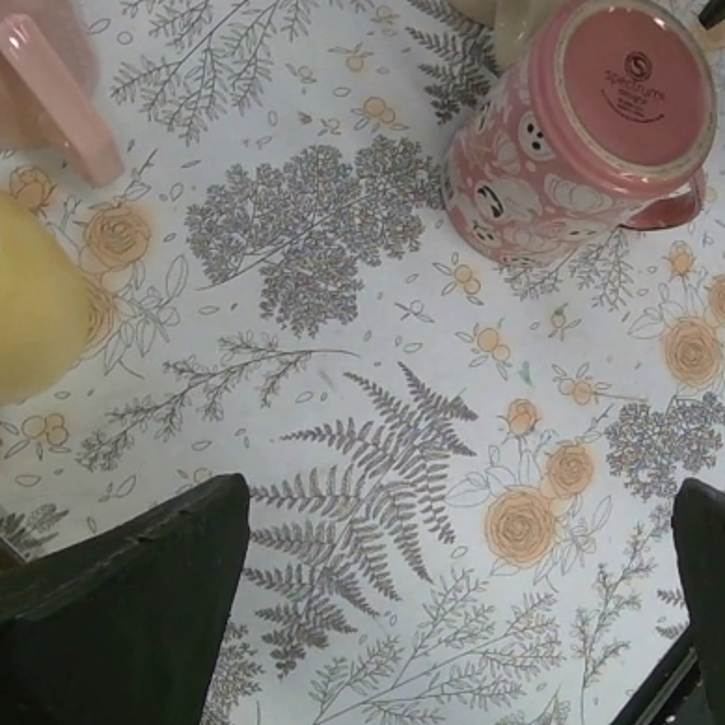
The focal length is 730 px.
Compared with the fingertips, the pink mug at pixel 584,144 sits off to the side by 0.046 m right.
From the viewpoint of this photo, the pink mug at pixel 584,144 is 0.274 m away.
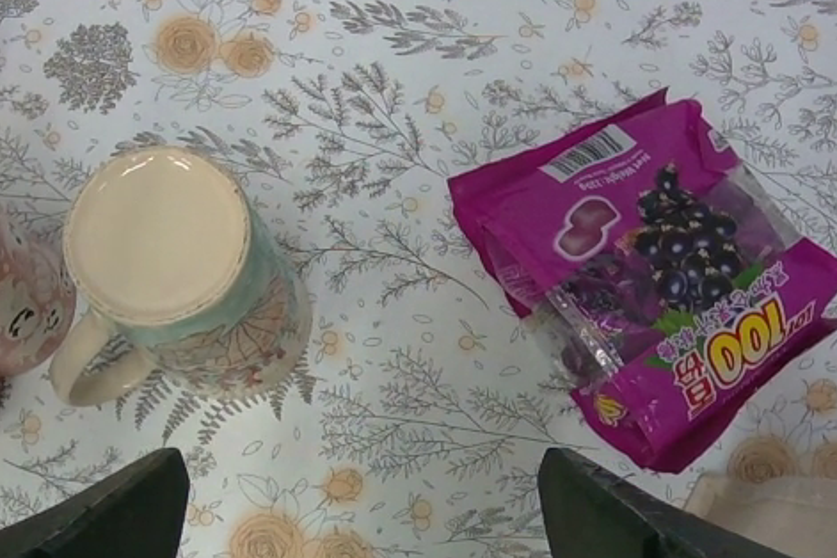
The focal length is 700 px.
Compared with the fingertips, the purple snack bag at pixel 669,281 sits off to the side by 0.145 m right.
From the viewpoint of this photo, the purple snack bag at pixel 669,281 is 0.326 m away.
